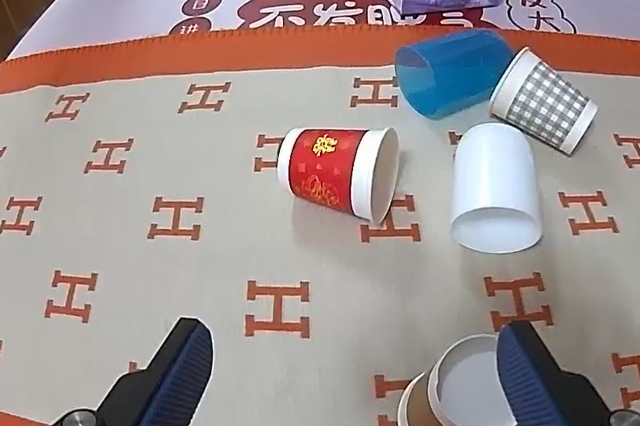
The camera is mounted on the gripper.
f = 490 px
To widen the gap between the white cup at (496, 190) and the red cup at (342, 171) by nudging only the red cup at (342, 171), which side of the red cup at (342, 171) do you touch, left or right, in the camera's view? right
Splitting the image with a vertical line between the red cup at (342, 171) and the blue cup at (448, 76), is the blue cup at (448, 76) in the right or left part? right
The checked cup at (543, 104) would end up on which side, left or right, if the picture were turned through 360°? right
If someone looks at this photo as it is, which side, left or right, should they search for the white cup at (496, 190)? right
